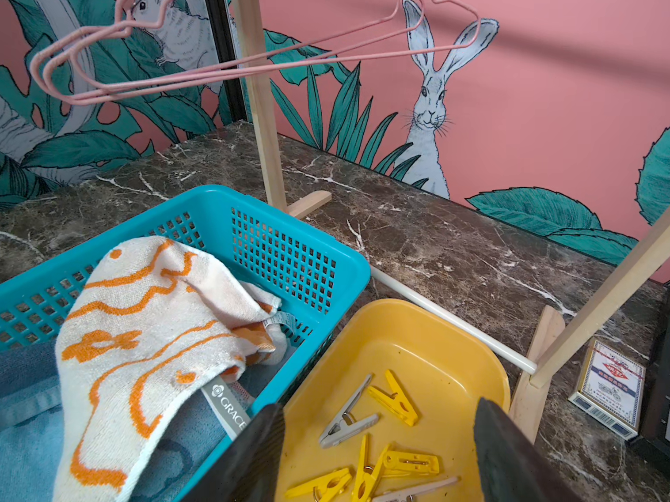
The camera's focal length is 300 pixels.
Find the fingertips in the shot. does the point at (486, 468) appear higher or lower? Lower
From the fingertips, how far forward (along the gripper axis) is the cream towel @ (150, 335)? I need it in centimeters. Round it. About 14 centimeters
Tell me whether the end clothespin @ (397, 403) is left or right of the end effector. Right
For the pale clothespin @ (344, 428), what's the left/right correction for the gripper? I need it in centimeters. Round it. Left: 3 centimeters
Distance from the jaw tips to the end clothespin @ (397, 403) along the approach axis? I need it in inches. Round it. About 6 inches
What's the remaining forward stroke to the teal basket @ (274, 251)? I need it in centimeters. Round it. About 27 centimeters
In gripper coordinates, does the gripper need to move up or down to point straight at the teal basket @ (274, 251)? Down
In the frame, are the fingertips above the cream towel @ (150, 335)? No
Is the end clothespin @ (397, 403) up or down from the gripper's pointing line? Down
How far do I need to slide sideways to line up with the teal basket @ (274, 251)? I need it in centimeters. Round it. Left: 13 centimeters
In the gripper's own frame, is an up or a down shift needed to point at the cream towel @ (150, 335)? Down
